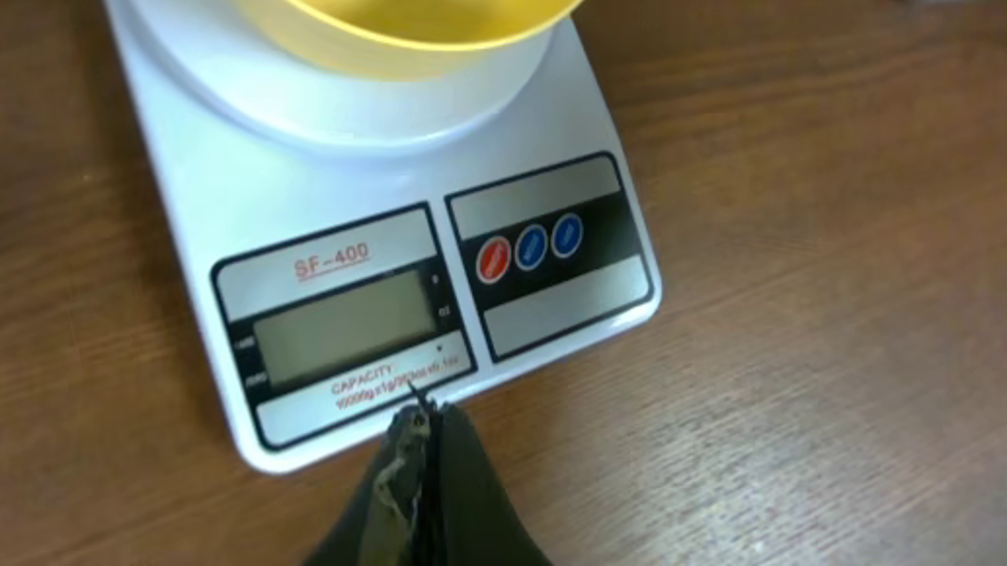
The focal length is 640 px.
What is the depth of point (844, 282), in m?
0.278
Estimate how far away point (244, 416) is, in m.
0.174
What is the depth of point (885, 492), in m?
0.259
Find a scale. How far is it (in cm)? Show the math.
Pixel: (410, 231)
Opposite edges: (157, 181), (581, 53)
Size in the image = sqrt((581 - 157)^2 + (181 - 53)^2) = 443 px
Real size: about 14.9 cm
Depth = focal length * real size / size in the image = 640 * 14.9 / 443 = 21.5 cm
